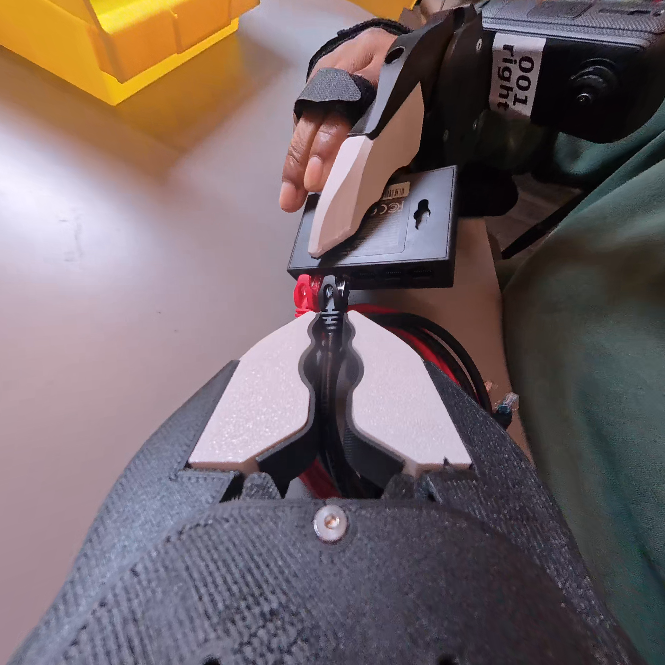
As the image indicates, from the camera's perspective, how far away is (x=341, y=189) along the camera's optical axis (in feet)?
0.416

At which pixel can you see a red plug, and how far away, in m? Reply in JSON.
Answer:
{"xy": [306, 291], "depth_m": 0.138}

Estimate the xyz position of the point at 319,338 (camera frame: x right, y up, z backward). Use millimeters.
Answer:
(-6, -3, -124)

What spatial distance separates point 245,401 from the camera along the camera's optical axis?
79 millimetres

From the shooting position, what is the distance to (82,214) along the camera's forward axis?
6.54 inches

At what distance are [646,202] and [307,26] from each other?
0.412m

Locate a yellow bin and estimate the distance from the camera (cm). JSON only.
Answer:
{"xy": [118, 43], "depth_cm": 16.6}

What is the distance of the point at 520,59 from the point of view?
5.71 inches

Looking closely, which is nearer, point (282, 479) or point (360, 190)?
point (282, 479)

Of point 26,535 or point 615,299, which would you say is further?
point 615,299

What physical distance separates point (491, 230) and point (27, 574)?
2000mm

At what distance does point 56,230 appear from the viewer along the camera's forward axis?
158 millimetres

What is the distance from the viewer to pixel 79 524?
0.377 feet

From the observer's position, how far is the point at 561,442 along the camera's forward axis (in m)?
0.197

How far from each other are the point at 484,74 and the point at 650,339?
191 mm

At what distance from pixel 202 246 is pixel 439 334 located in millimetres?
162

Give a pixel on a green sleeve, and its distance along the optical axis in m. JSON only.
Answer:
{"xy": [593, 360], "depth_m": 0.194}

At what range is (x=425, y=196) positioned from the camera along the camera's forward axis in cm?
13.1

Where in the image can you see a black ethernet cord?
(329,360)

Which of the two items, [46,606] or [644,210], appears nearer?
[46,606]

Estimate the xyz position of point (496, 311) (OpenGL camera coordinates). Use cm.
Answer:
(14.9, 1.9, -25.4)

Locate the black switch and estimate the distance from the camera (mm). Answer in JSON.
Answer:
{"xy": [424, 233], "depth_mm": 123}
